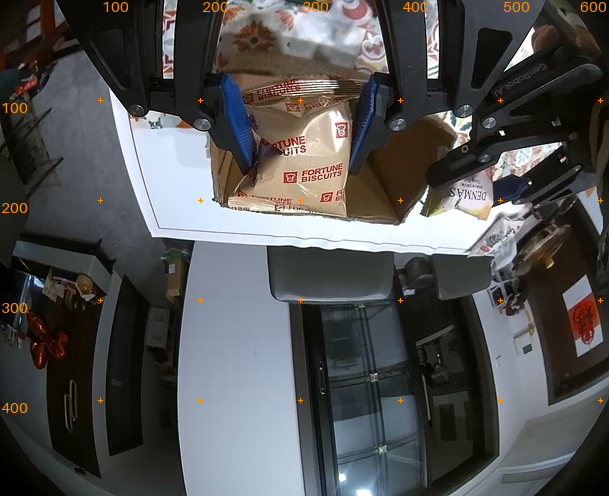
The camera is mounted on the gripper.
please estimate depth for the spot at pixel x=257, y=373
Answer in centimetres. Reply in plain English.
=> The camera sees the spot at pixel x=257, y=373 at a depth of 101.2cm.
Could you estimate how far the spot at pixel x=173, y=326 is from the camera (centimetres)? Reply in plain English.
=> The z-distance from the camera to the spot at pixel x=173, y=326 is 284.9cm.
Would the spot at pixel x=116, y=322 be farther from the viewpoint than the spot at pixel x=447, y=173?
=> yes
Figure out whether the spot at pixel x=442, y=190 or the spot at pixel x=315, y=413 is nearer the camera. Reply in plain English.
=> The nearer to the camera, of the spot at pixel x=315, y=413 and the spot at pixel x=442, y=190, is the spot at pixel x=442, y=190.
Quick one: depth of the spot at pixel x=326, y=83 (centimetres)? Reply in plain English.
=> The range from the camera to the spot at pixel x=326, y=83 is 8.7cm.
